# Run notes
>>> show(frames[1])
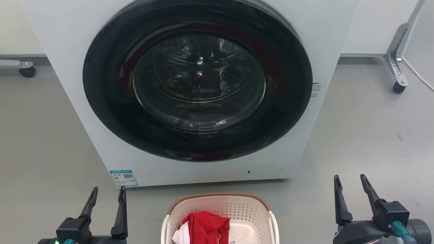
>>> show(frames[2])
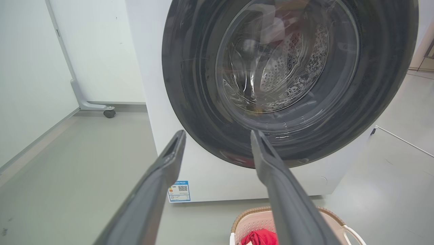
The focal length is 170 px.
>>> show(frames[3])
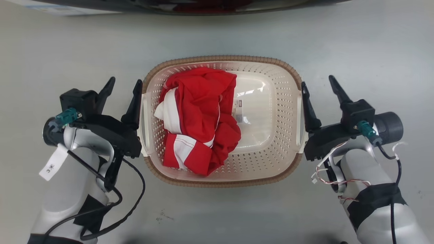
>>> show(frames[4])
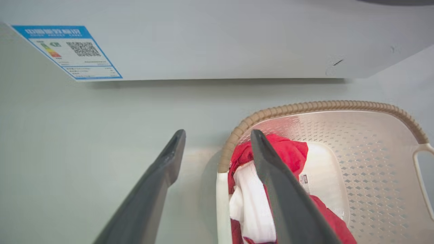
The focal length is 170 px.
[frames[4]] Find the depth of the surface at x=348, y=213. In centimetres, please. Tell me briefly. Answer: Around 25.6 centimetres.
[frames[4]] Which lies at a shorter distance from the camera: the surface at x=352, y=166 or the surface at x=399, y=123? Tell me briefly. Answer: The surface at x=399, y=123 is the nearer one.
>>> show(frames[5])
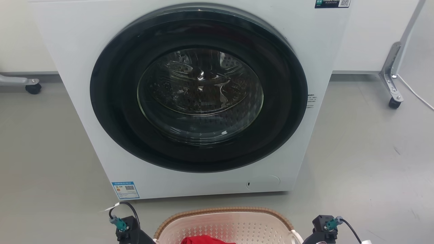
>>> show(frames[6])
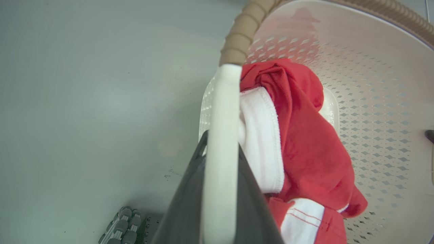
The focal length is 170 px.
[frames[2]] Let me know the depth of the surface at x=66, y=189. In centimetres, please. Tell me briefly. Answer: Roughly 54.1 centimetres.
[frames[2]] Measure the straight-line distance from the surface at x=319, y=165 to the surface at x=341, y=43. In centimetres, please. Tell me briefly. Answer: My estimate is 38.0 centimetres.
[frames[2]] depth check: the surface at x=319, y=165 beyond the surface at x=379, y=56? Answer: Yes.
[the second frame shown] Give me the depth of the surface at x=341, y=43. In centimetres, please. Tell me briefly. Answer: 33.6 centimetres, roughly.
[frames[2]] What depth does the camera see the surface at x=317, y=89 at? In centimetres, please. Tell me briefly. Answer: Approximately 39.4 centimetres.
